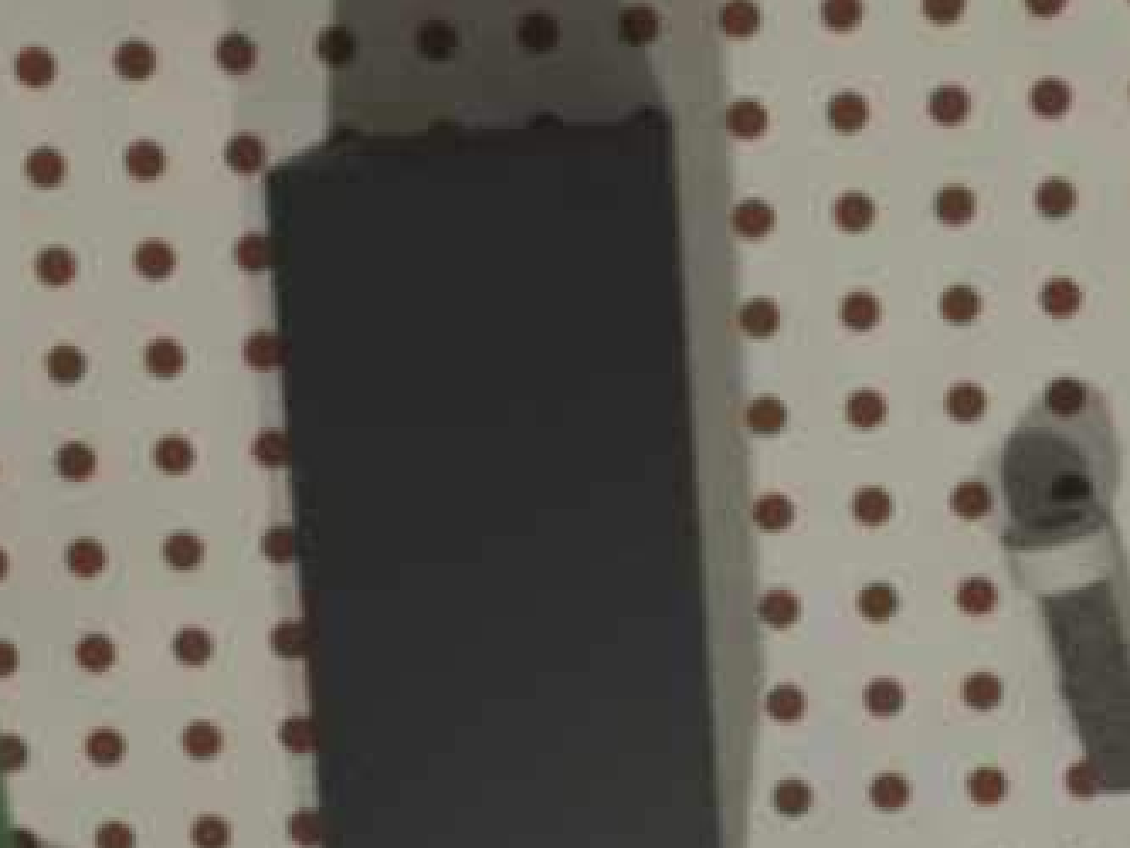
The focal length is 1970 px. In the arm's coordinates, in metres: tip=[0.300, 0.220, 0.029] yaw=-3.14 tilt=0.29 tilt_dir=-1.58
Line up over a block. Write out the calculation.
Block: pixel (500, 547)
Going straight down, the gripper lands at: (691, 353)
Error right in the picture ≈ -0.018 m
Error up in the picture ≈ -0.013 m
Picture right, in the arm's axes = (cos(yaw), sin(yaw)) = (cos(-3.14), sin(-3.14)) = (-1.000, -0.002)
Picture up, in the arm's axes = (-sin(yaw), cos(yaw)) = (0.002, -1.000)
Move = error right × picture right + error up × picture up = -0.018 × (-1.000, -0.002) + (-0.013) × (0.002, -1.000) = (0.018, 0.013) m
New position = tip + move = (0.300, 0.220) + (0.018, 0.013) = (0.318, 0.233) m
Distance to move = √(0.018² + 0.013²) = 0.022 m
Lined up before moving (within 0.02 m)? 0.022 ≥ 0.02, so no
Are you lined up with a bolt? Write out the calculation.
Bolt: pixel (1087, 636)
Going straight down, the gripper lands at: (691, 353)
Error right in the picture ≈ 0.043 m
Error up in the picture ≈ -0.028 m
Picture right, in the arm's axes = (cos(yaw), sin(yaw)) = (cos(-3.14), sin(-3.14)) = (-1.000, -0.002)
Picture up, in the arm's axes = (-sin(yaw), cos(yaw)) = (0.002, -1.000)
Move = error right × picture right + error up × picture up = 0.043 × (-1.000, -0.002) + (-0.028) × (0.002, -1.000) = (-0.043, 0.028) m
New position = tip + move = (0.300, 0.220) + (-0.043, 0.028) = (0.257, 0.248) m
Distance to move = √((-0.043)² + 0.028²) = 0.051 m
Lined up (within 0.02 m)? 0.051 ≥ 0.02, so no
